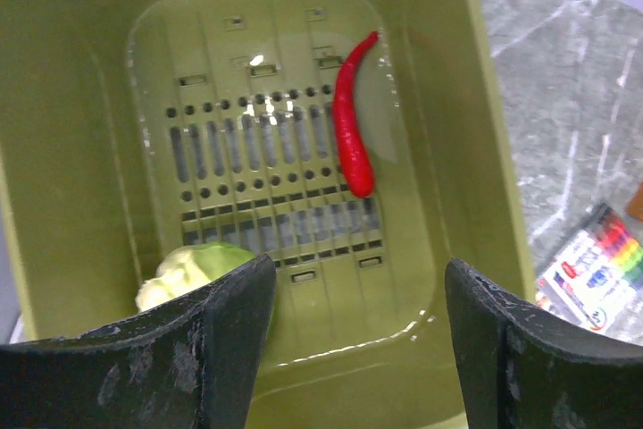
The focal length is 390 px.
> How far must the jaws travel forward to reach the level of the red chili?
Still 17.7 centimetres.
> What forward distance along the approach axis separates the fingertips from the olive-green plastic tub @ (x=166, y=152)?
Still 18.1 centimetres.
> How far does the red chili sit to either side of the jaws?
Something like 1.5 centimetres left.
> Estimate how far the olive-green plastic tub sits to the left or right of the gripper tips.
My estimate is 18.4 centimetres left.
